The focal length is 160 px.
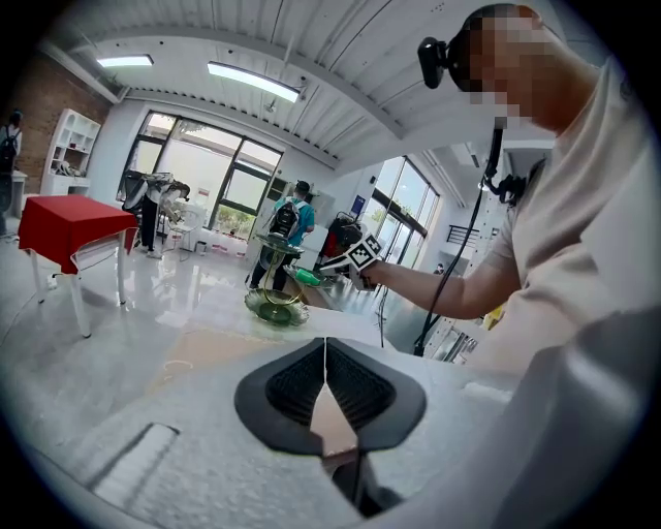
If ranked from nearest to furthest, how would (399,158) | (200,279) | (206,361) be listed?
(206,361), (200,279), (399,158)

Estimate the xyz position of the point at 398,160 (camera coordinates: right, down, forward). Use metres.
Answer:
(2.199, -3.165, 4.122)

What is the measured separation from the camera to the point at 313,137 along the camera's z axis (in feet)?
8.756

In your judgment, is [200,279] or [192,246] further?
[192,246]

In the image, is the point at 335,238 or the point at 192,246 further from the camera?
the point at 335,238

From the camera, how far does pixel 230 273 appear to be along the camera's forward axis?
238.7 cm

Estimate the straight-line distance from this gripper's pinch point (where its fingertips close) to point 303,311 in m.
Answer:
0.517

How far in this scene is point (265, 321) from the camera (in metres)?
0.505

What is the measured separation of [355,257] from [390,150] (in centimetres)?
237.2

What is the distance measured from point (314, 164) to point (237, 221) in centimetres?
212.6

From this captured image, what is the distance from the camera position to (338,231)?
3410 millimetres

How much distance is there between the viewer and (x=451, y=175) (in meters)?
4.127

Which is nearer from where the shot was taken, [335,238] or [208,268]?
[208,268]

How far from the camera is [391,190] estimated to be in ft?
14.185

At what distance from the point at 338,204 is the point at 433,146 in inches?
95.71

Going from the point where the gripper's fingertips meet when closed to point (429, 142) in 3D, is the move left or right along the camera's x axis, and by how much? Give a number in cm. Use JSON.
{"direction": "right", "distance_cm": 119.2}

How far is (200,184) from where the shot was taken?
2.184 m

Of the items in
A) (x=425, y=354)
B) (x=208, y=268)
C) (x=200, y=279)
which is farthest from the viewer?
(x=208, y=268)

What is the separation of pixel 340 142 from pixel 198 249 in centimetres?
337.3

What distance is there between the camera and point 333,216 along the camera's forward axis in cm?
364.0

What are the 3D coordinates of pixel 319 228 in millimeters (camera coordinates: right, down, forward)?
(-158, -680, 3129)

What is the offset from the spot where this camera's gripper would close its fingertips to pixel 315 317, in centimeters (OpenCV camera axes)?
(-6.1, 19.4, 56.2)

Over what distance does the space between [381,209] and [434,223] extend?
8.198 feet

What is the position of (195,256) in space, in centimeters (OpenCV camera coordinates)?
(-234.1, -9.7, 230.1)

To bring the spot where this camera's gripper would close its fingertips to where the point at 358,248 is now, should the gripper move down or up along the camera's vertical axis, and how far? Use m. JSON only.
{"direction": "up", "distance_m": 0.090}

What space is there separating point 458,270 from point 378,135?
601.1cm

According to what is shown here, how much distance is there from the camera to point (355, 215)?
3864 mm
